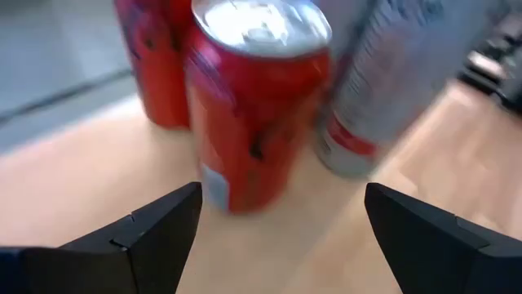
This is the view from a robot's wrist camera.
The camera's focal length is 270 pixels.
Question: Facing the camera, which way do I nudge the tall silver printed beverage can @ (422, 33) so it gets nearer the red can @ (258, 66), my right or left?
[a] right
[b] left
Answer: a

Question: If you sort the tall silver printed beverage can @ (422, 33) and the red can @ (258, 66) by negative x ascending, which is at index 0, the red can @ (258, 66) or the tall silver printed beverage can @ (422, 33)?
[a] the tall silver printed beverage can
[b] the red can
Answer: a

